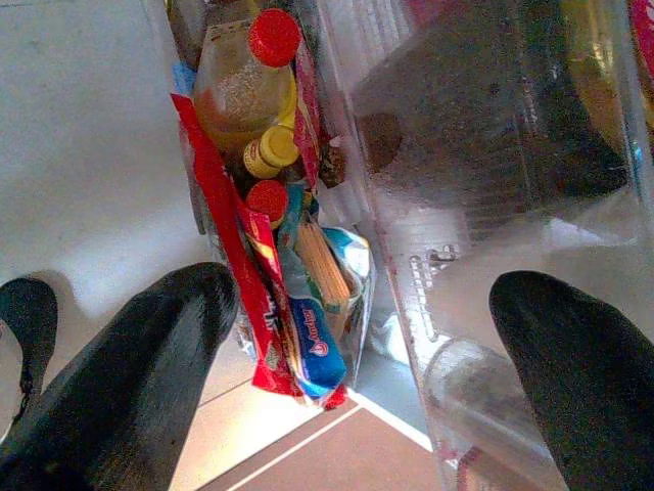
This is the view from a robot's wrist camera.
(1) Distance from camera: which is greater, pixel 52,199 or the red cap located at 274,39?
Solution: Pixel 52,199 lies farther out.
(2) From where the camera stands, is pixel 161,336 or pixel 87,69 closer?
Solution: It's pixel 161,336.
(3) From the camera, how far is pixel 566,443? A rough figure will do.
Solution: I'd say 73 millimetres.
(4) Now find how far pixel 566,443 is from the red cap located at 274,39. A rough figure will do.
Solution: I'd say 170 millimetres.
